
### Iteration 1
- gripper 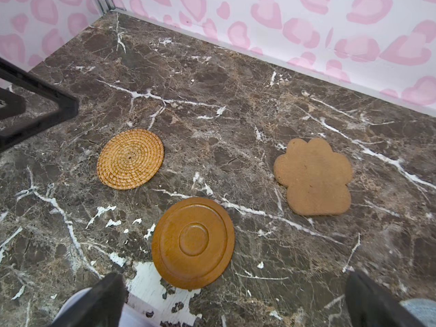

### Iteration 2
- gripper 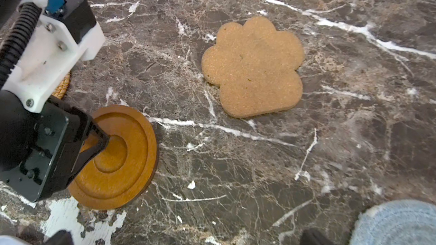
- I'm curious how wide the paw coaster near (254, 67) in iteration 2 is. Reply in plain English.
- 4.6 in
